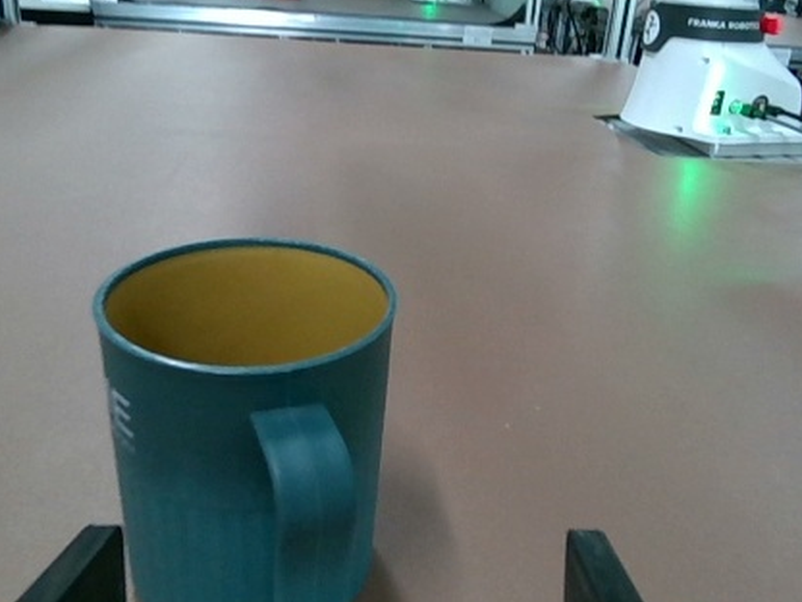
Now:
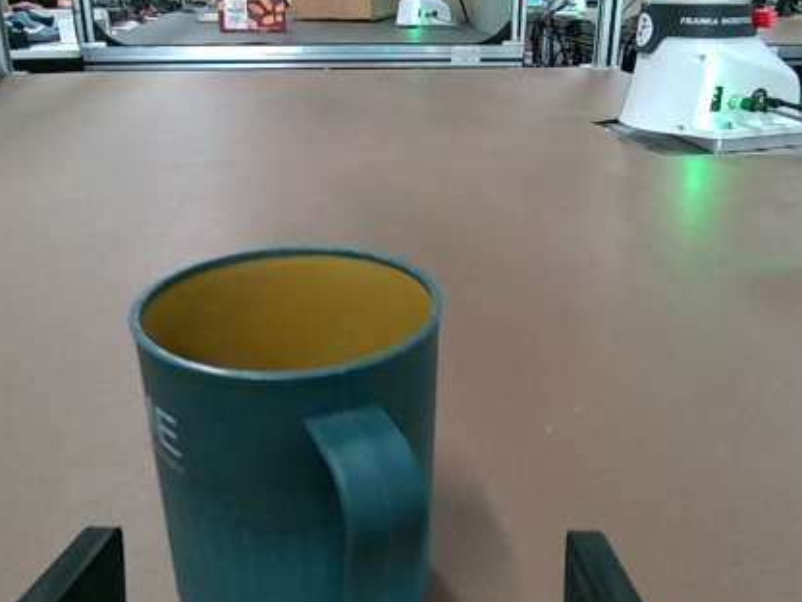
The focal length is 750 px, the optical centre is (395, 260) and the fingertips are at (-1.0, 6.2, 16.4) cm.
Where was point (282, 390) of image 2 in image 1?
[230, 384]
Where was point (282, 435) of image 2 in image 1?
[227, 426]
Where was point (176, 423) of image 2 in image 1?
[130, 406]
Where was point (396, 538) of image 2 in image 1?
[324, 531]
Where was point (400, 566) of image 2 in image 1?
[327, 556]
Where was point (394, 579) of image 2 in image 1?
[321, 568]
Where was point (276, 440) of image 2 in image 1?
[222, 431]
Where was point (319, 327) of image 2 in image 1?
[275, 322]
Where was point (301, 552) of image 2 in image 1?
[242, 536]
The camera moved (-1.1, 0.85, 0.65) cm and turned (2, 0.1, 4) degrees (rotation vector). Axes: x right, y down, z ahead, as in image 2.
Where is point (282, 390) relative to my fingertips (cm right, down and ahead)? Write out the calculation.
In image 1: (230, 384)
Lens distortion: small
With the camera's turn undone = (230, 384) rotated by (-2, -0.1, -4) degrees = (238, 422)
Parallax in x = 238 - 282 = -44 px
Pixels from centre = 238 - 395 = -157 px
Depth = (focal length * move right - pixels from centre * move ahead) / parallax = (750 * (-1.1) - (-157) * 0.65) / (-44) = (-825 - (-102.05)) / (-44) = -722.95 / (-44) = 16.4 cm
Right of the camera = (x - centre x) * depth / focal length = (282 - 395) * 16.4 / 750 = -2.5 cm
Down from the camera = (y - centre y) * depth / focal length = (390 - 260) * 16.4 / 750 = 2.8 cm
Offset = (right, down, depth) - fingertips = (-2.5, 2.8, 16.4) - (-1.0, 6.2, 16.4) = (-1.5, -3.4, 0.0) cm
Between the fingers? no
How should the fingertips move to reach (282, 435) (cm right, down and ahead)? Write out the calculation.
In image 1: (227, 426)
Lens distortion: small
With the camera's turn undone = (227, 426) rotated by (-2, -0.1, -4) degrees = (237, 465)
Parallax in x = 237 - 282 = -45 px
Pixels from centre = 237 - 395 = -158 px
Depth = (focal length * move right - pixels from centre * move ahead) / parallax = (750 * (-1.1) - (-158) * 0.65) / (-45) = (-825 - (-102.7)) / (-45) = -722.3 / (-45) = 16.1 cm
Right of the camera = (x - centre x) * depth / focal length = (282 - 395) * 16.1 / 750 = -2.4 cm
Down from the camera = (y - centre y) * depth / focal length = (435 - 260) * 16.1 / 750 = 3.8 cm
Offset = (right, down, depth) - fingertips = (-2.4, 3.8, 16.1) - (-1.0, 6.2, 16.4) = (-1.4, -2.4, -0.3) cm
Between the fingers? no
